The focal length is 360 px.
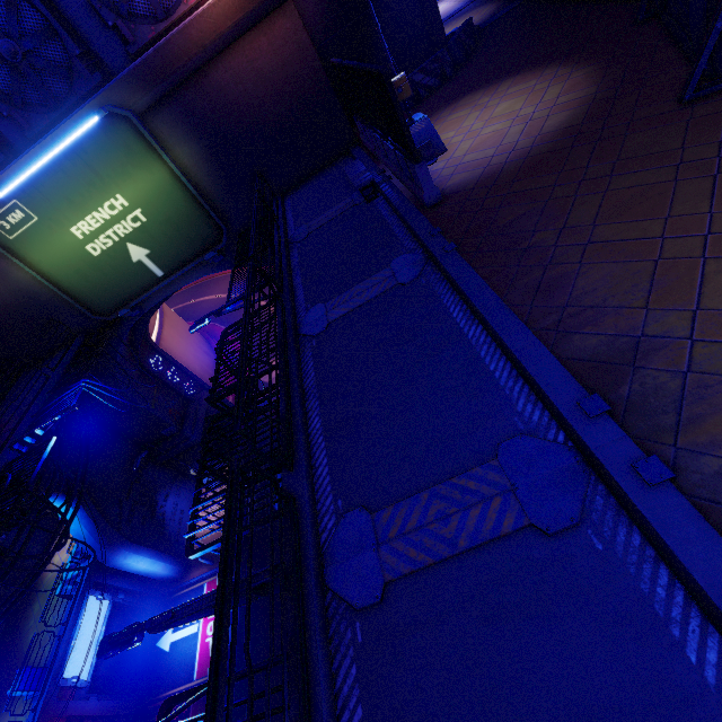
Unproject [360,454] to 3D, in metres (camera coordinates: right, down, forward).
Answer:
(-0.01, 1.34, 5.18)

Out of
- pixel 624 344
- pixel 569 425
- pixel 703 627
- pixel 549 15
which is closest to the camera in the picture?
pixel 703 627

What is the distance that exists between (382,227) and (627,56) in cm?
688

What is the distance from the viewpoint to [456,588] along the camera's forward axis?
3609 mm

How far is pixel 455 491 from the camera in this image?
4184 millimetres

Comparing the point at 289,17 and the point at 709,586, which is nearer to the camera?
the point at 709,586

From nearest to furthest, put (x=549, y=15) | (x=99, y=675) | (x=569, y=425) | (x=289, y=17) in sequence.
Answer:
(x=569, y=425)
(x=289, y=17)
(x=549, y=15)
(x=99, y=675)

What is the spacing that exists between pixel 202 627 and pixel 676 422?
2379cm

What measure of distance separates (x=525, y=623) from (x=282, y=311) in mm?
7142

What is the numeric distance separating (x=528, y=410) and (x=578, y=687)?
254 cm

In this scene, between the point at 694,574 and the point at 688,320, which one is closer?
the point at 694,574

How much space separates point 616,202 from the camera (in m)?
5.73

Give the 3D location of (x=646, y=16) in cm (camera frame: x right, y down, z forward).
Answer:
(732, -882, 924)

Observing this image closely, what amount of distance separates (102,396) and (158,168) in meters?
13.6

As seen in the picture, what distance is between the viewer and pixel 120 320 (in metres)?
17.7

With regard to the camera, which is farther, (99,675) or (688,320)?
(99,675)

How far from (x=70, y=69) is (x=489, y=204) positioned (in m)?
16.9

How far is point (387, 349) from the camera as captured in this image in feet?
20.6

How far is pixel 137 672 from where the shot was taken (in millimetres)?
19422

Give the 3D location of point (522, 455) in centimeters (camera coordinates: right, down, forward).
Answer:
(183, 106, 407)

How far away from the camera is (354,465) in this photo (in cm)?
510

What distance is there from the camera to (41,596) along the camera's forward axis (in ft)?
65.8

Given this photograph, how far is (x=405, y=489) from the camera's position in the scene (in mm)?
4520
